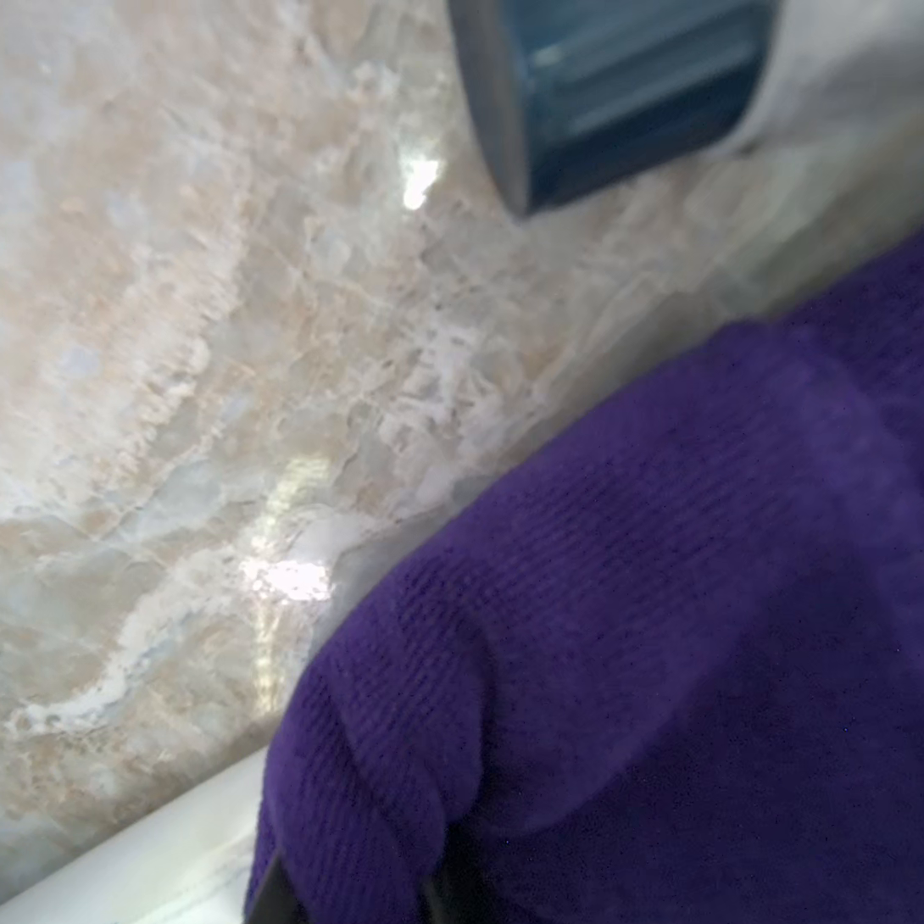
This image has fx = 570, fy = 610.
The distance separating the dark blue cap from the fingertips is 9.6 centimeters.
